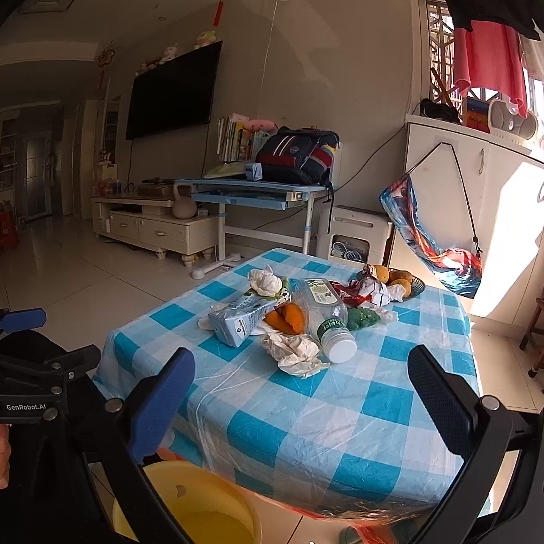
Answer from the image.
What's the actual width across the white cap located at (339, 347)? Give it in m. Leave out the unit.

0.039

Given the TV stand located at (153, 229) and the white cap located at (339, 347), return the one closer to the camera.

white cap

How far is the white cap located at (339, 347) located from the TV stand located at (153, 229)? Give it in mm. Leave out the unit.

1764

